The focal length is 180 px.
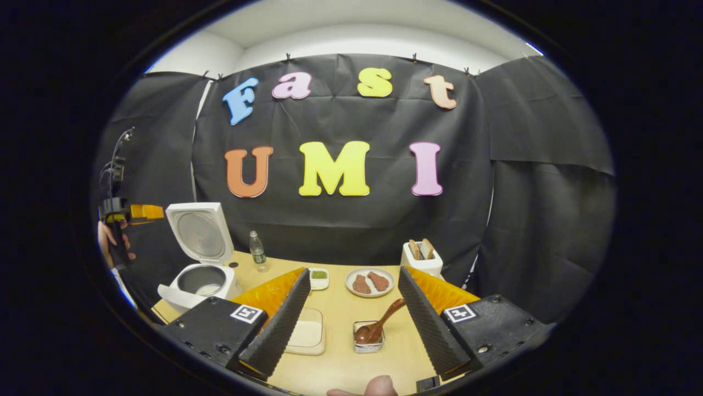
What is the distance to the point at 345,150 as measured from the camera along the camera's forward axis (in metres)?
0.88

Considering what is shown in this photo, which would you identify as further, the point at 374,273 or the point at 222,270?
the point at 374,273

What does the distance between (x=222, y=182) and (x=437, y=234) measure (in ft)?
4.19

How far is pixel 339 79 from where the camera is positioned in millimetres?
806

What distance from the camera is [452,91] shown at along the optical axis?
81.6 centimetres

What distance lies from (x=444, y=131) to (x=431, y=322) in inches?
41.66

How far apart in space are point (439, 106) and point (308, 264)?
1.26 metres

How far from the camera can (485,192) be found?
85.2 cm

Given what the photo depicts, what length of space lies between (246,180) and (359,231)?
696mm

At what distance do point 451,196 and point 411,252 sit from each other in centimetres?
47.2

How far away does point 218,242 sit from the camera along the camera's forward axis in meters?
0.43

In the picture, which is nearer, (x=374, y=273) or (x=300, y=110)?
(x=374, y=273)

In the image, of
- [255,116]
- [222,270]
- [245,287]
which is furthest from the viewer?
[255,116]

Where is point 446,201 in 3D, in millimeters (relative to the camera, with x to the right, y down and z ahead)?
(512, -5, 872)

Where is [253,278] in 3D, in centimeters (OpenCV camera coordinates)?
(-45.0, 39.2, 63.2)

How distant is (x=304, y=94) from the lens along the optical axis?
80.4cm

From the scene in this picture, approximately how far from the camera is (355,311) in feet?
1.62

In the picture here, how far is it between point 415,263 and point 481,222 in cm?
66.6

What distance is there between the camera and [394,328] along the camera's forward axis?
39.8 cm

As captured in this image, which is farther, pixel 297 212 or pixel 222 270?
pixel 297 212

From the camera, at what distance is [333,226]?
0.90 metres

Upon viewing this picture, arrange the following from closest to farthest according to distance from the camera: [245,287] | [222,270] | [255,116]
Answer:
[222,270], [245,287], [255,116]

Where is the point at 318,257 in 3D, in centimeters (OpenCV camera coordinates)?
(-18.9, 34.4, 91.4)
